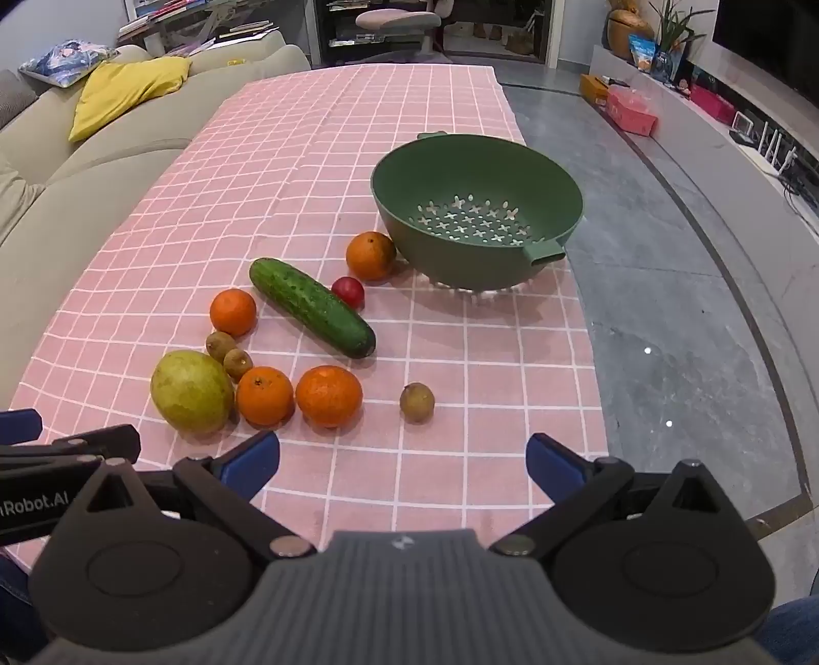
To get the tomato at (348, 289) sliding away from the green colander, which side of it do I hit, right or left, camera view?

right

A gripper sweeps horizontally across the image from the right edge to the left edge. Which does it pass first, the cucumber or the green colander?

the green colander

